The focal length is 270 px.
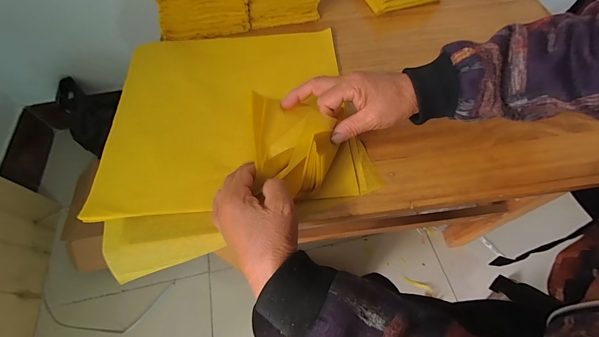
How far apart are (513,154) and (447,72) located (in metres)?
0.14

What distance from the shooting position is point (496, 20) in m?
0.47

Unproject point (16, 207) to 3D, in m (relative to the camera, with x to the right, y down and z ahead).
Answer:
(-0.718, 0.098, 0.695)

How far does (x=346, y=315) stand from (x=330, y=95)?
208 millimetres

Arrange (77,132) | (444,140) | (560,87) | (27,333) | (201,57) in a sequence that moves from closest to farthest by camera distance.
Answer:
(560,87) → (444,140) → (201,57) → (27,333) → (77,132)

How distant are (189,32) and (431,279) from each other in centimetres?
76.3

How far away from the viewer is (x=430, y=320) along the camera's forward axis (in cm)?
22.3

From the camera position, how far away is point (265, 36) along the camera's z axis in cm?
45.6

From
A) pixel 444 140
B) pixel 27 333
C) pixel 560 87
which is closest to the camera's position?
pixel 560 87

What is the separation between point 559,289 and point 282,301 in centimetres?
30.7

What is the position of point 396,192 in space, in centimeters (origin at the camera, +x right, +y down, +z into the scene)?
(11.2, 2.8, 31.8)

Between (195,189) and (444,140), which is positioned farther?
(444,140)

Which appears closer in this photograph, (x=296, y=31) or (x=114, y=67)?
(x=296, y=31)

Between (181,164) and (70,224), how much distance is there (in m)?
0.63

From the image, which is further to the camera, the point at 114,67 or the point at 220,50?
the point at 114,67

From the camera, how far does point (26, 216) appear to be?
2.330ft

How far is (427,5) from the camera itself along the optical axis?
488 millimetres

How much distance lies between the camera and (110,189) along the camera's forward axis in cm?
31.9

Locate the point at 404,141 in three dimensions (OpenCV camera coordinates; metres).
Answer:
(0.135, -0.035, 0.352)

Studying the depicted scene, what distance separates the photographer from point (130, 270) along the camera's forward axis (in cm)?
29.8

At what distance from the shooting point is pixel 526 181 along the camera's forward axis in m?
0.32

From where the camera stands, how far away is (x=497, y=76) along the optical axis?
26.0 cm

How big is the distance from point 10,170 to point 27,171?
36 millimetres
